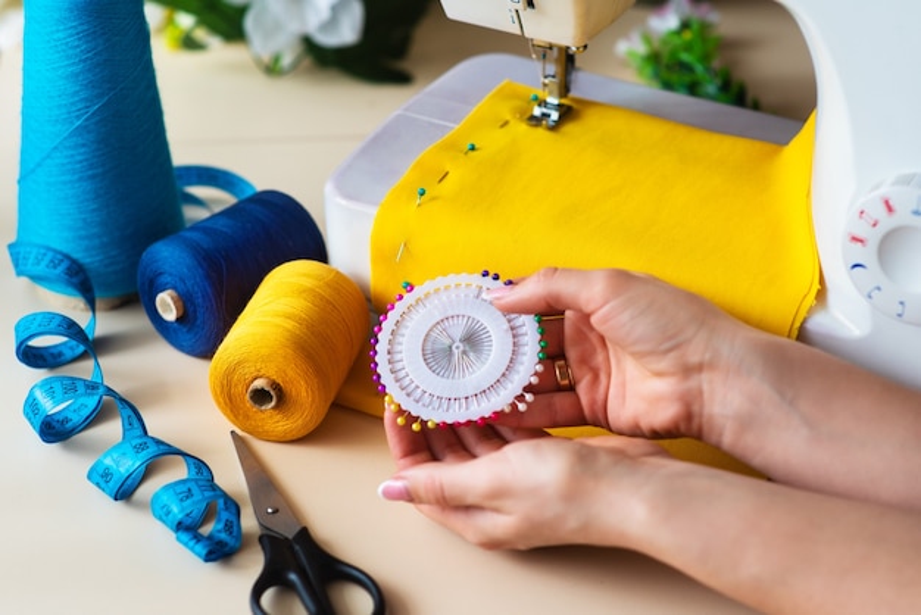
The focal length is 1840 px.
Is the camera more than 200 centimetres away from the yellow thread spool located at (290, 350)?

no

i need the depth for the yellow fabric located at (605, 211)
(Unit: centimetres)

approximately 86.3 centimetres

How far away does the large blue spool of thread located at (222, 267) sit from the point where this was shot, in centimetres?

approximately 90.7 centimetres

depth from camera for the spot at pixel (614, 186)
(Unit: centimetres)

approximately 87.7 centimetres

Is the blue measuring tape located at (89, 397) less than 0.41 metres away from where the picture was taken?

no

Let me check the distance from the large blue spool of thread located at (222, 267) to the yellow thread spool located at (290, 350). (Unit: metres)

approximately 0.081 metres

